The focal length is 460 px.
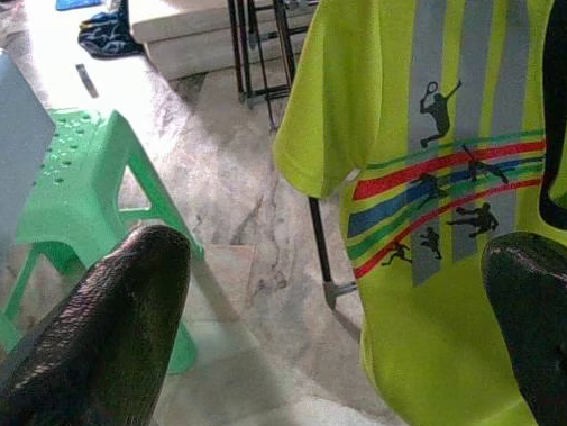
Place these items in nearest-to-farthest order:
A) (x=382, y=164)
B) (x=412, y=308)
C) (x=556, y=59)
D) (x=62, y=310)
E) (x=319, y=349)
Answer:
1. (x=62, y=310)
2. (x=556, y=59)
3. (x=382, y=164)
4. (x=412, y=308)
5. (x=319, y=349)

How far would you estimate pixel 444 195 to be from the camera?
0.352m

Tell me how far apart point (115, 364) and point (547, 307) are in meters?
0.070

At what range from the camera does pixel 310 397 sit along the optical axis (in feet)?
2.535

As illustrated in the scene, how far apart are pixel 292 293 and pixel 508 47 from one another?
721 mm

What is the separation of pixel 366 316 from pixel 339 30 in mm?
291

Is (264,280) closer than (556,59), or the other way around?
(556,59)

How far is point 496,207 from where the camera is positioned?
33.0 centimetres

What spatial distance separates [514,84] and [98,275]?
0.892 ft

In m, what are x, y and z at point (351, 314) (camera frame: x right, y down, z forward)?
(0.134, 0.198, 0.871)

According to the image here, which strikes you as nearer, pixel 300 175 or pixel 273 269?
pixel 300 175

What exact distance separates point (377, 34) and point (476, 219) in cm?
16.3

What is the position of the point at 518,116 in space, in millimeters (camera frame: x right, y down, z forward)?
(148, -61, 279)

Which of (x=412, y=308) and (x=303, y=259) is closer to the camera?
(x=412, y=308)

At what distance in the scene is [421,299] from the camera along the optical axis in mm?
428

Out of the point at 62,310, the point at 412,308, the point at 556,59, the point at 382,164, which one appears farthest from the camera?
the point at 412,308

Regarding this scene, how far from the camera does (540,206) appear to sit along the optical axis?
0.292 meters

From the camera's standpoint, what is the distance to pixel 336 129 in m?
0.358

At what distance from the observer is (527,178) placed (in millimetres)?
300

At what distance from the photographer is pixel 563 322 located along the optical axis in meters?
0.070

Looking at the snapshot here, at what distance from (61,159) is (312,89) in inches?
16.74

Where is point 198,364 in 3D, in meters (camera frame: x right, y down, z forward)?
(-0.158, 0.282, 0.839)

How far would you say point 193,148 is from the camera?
1298 mm
